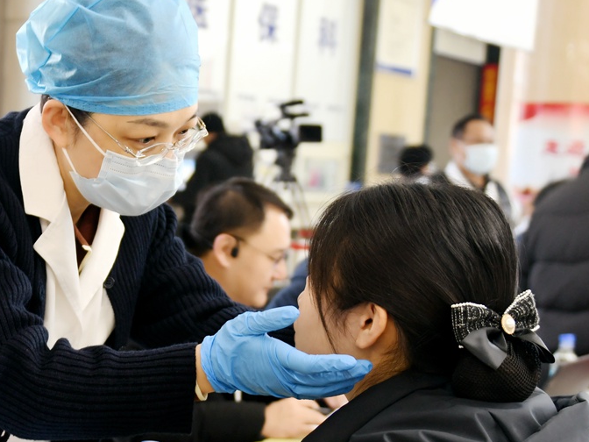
Q: The eyeglasses seen at (161, 148) — real length?
A: 0.16 metres
Q: Before I do anything, I need to know how wide the blue latex glove seen at (274, 360) is.
A: 0.11 metres
Q: depth from camera for the blue latex glove seen at (274, 360)
A: 1.76 metres
Q: In three-dimensional space, how far apart are the white face mask seen at (127, 181) and the blue latex glove seen at (274, 360)?
A: 0.37 metres
